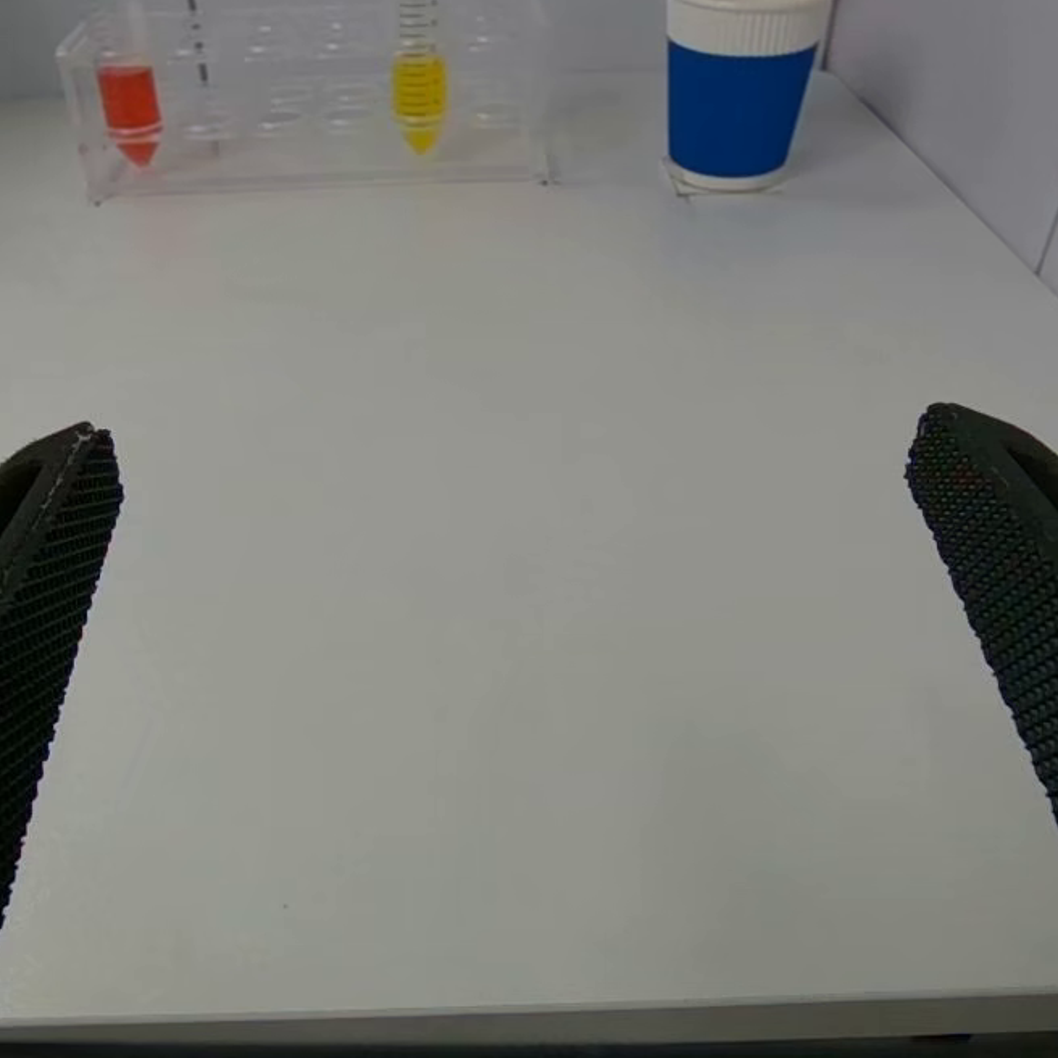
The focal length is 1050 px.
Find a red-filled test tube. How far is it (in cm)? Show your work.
Position in the image: (121, 79)
Endpoints: (123, 65), (142, 166)
Size in pixels = sqrt((142 - 123)**2 + (166 - 65)**2) = 103 px
Real size ~ 4.9 cm
Depth = focal length * real size / size in pixels = 1050 * 4.9 / 103 = 50.0 cm
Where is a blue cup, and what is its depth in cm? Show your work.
Position in the image: (744, 4)
Endpoints: (668, 77), (808, 77)
Size in pixels = 808 - 668 = 140 px
Real size ~ 6.3 cm
Depth = focal length * real size / size in pixels = 1050 * 6.3 / 140 = 47.2 cm
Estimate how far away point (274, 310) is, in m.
0.439
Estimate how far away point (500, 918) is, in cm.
22.4
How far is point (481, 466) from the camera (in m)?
0.350
